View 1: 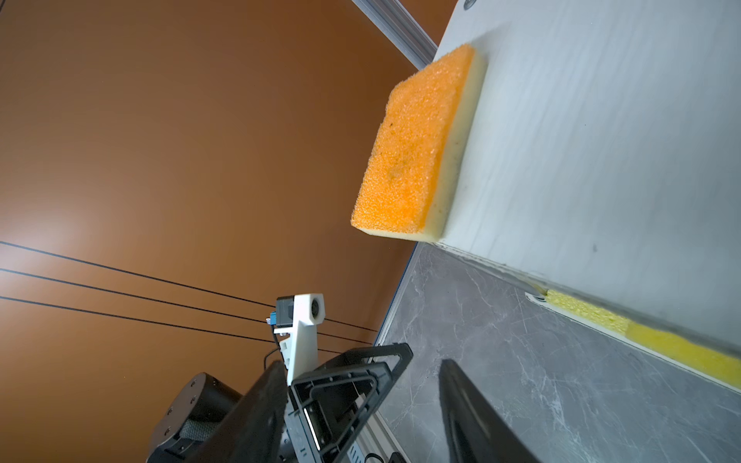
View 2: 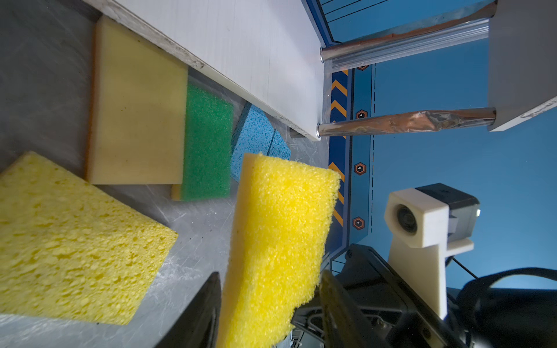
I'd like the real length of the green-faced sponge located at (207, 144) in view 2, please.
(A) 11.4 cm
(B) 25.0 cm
A
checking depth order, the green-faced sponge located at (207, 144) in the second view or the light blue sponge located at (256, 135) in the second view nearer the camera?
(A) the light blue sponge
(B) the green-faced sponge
B
